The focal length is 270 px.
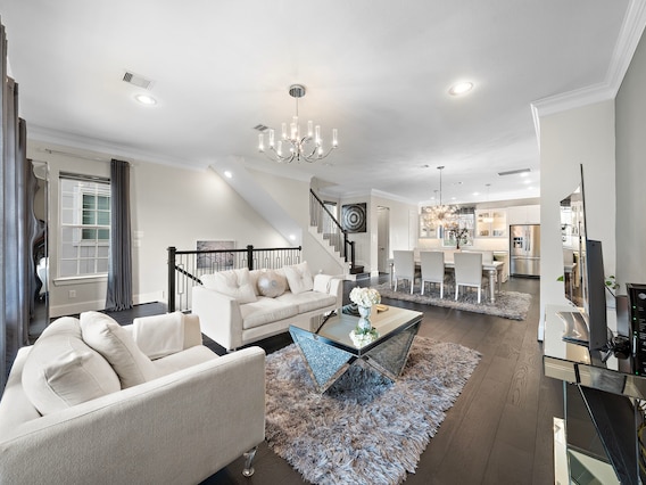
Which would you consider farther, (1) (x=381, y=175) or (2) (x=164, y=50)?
(1) (x=381, y=175)

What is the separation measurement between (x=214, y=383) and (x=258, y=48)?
2.40 m

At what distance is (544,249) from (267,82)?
11.7 ft

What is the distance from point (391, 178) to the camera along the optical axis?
22.2 ft

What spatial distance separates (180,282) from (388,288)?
441cm

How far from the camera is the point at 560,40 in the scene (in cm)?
221

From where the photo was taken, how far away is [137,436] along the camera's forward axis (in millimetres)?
955

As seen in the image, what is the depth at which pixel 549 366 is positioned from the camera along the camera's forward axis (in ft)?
3.69

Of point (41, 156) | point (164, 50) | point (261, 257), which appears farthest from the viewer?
point (261, 257)

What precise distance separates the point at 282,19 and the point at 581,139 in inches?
128

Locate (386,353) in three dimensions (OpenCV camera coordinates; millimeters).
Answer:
(525, 942, 2344)

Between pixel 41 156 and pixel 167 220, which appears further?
pixel 167 220

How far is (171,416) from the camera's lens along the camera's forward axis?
104 centimetres

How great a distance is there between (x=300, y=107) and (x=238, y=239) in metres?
3.80

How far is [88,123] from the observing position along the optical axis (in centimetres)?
349

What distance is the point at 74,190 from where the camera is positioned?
4.12 metres

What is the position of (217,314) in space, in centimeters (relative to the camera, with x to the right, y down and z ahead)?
(-110, 75, 276)

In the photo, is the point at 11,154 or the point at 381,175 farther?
the point at 381,175

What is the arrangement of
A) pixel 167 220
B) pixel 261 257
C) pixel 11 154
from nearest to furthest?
pixel 11 154
pixel 167 220
pixel 261 257

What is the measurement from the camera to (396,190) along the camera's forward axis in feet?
27.5

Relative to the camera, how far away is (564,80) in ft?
9.03

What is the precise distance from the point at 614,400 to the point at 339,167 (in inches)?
205

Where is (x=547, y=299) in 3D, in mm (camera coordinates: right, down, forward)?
(2528, 651, 3234)
